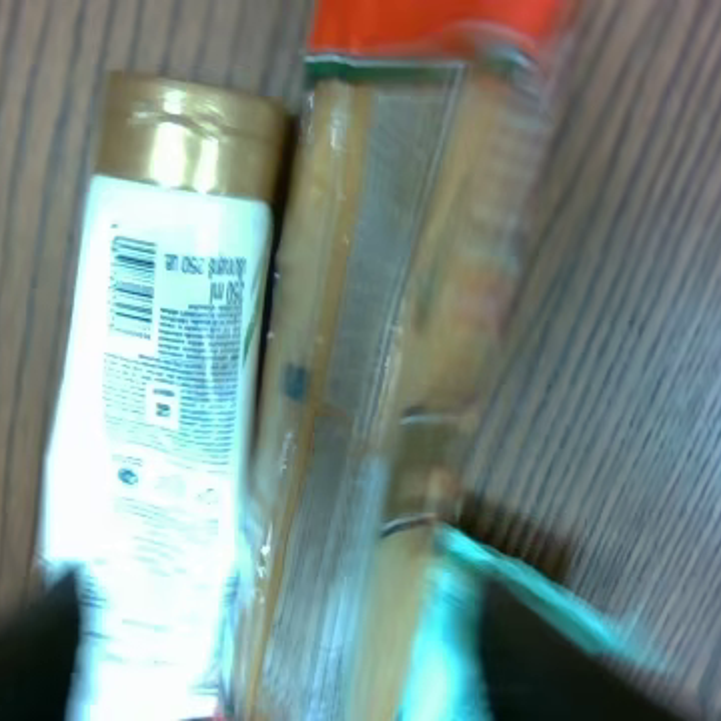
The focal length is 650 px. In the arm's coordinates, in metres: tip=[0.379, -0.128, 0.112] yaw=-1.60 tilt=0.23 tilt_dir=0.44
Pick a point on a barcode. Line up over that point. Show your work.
Barcode: pixel (133, 251)
Where the gripper would land: (317, 385)
Gap right in the picture ≈ -0.044 m
Gap up in the picture ≈ 0.045 m
Picture right, in the arm's axes = (cos(yaw), sin(yaw)) = (cos(-1.60), sin(-1.60)) = (-0.029, -1.000)
Picture up, in the arm's axes = (-sin(yaw), cos(yaw)) = (1.000, -0.029)
Move = gap right × picture right + gap up × picture up = -0.044 × (-0.029, -1.000) + 0.045 × (1.000, -0.029) = (0.046, 0.043) m
Goal = tip + move = (0.379, -0.128) + (0.046, 0.043) = (0.425, -0.085) m
Distance to move = √(0.046² + 0.043²) = 0.063 m
Lined up before moving (within 0.02 m)? 0.063 ≥ 0.02, so no
